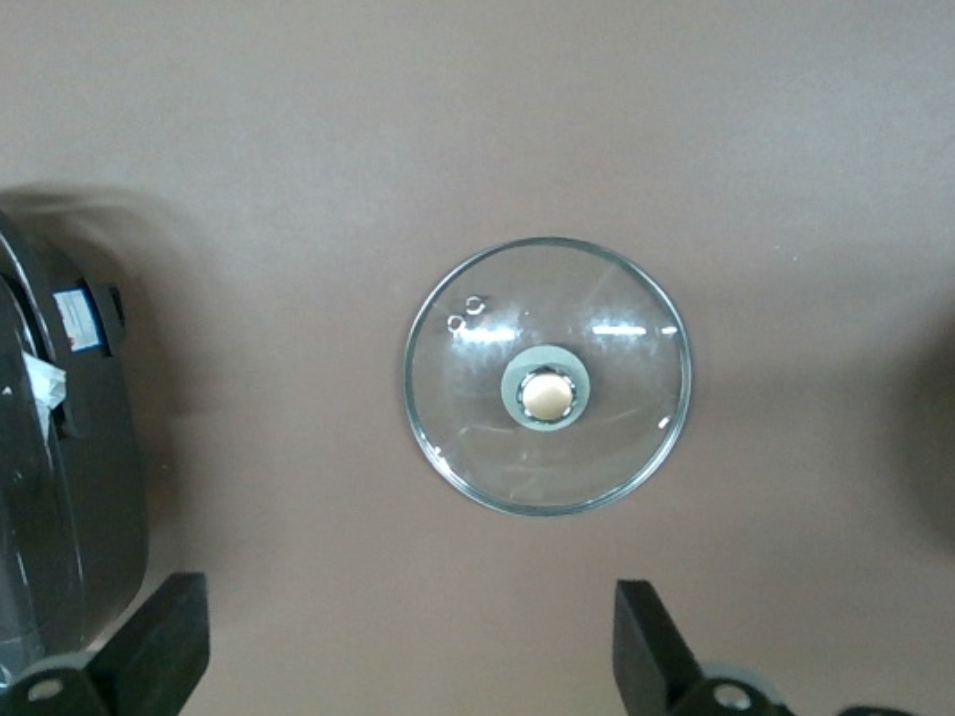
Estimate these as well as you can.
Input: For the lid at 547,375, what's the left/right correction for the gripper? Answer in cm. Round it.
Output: right by 8 cm
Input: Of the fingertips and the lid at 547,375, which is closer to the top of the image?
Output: the lid at 547,375
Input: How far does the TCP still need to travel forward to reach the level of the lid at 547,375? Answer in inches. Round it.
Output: 14 in
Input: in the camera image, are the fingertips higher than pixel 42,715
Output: yes
